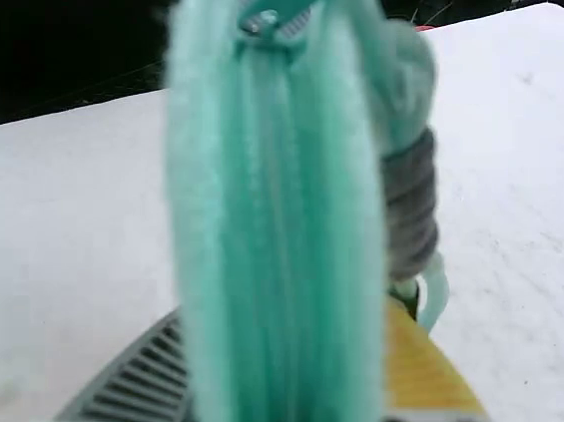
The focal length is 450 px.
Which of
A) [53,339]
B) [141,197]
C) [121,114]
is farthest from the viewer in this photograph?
[121,114]

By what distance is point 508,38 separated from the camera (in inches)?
23.11

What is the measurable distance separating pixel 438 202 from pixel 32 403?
0.308 m

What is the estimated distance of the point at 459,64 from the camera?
534mm

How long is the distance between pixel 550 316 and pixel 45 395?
302 millimetres

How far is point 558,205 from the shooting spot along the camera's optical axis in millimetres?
362

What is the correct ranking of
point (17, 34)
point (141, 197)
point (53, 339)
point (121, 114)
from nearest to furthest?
point (53, 339)
point (141, 197)
point (121, 114)
point (17, 34)

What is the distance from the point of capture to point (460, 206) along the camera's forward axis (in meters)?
0.361

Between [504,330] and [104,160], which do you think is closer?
[504,330]

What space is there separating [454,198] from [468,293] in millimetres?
95

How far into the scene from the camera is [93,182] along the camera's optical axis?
381 millimetres

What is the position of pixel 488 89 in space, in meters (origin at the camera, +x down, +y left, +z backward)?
(-0.131, -0.223, -0.492)

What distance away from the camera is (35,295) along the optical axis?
29.7cm

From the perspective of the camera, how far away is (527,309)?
291 millimetres

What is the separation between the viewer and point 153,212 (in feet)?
1.162

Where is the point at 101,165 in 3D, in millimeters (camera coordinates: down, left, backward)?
(-41, 161, -398)

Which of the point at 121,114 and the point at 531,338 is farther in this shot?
the point at 121,114

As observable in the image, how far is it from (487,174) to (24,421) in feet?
1.229

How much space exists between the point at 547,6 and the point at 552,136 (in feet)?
1.206

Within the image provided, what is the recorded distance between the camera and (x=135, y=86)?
0.693 meters

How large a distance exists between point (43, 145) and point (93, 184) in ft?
0.278

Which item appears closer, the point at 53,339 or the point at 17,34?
the point at 53,339

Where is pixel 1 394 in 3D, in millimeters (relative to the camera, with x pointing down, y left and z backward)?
(102, 156, -249)
